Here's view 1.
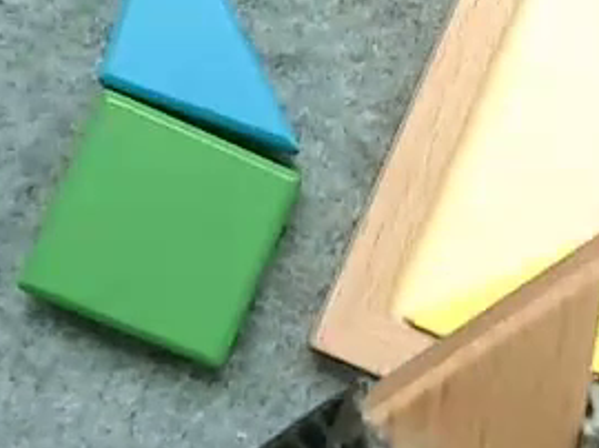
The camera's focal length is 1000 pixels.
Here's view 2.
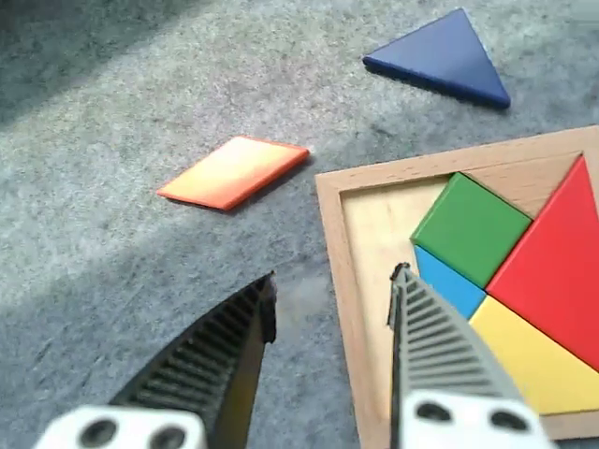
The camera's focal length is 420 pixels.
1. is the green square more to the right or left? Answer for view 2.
Right
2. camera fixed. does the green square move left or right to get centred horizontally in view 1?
Right
